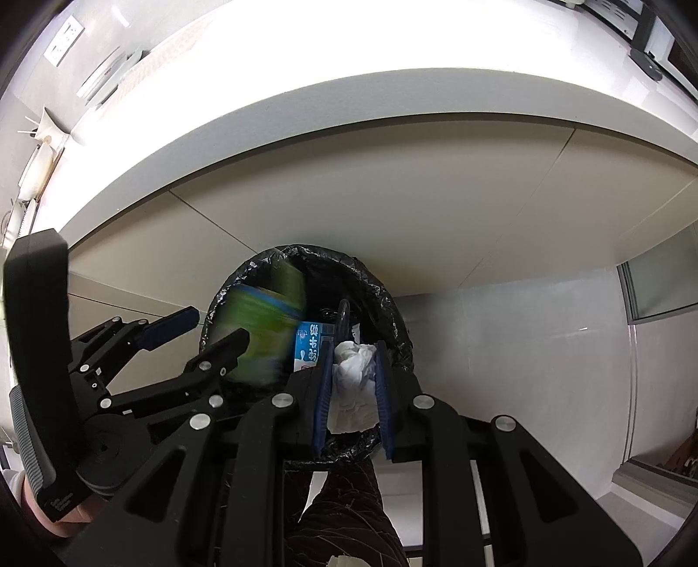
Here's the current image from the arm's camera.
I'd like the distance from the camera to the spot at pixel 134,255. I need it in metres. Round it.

0.32m

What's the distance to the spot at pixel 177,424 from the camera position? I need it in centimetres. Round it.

9cm

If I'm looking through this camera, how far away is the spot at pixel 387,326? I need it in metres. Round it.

0.30m

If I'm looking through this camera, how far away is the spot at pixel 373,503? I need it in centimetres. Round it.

39cm

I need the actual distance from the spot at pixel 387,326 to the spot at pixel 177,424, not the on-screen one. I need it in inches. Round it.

9in

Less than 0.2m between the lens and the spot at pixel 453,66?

yes

